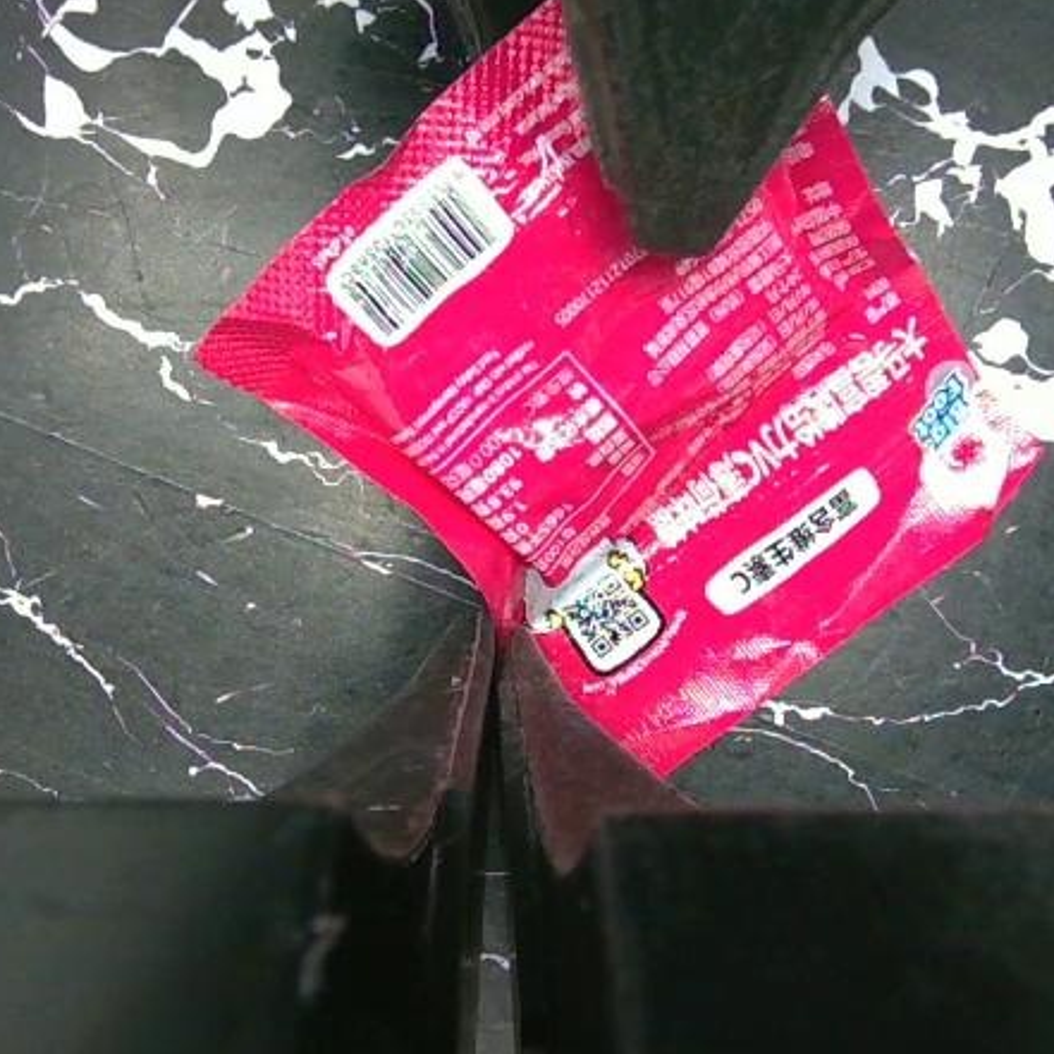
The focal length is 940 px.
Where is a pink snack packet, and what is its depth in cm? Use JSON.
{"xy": [684, 464], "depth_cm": 14.2}
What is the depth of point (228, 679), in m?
0.15
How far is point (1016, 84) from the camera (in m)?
0.15
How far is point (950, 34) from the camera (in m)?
0.15
